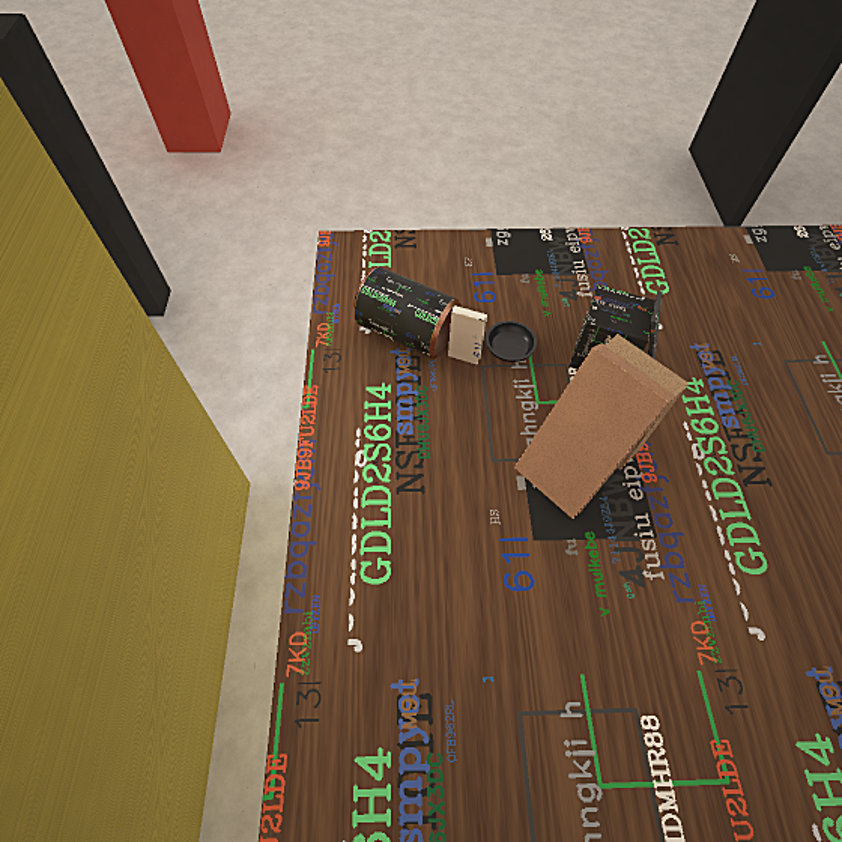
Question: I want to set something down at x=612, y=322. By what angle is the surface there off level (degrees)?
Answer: 2 deg

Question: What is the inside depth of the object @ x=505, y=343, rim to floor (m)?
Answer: 0.010 m

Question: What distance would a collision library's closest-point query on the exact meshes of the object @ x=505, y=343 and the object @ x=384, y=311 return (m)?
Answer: 0.036 m

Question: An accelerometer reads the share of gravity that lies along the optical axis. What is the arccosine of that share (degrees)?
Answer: 31 deg

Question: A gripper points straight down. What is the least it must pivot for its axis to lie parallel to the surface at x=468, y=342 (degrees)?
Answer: 0 deg

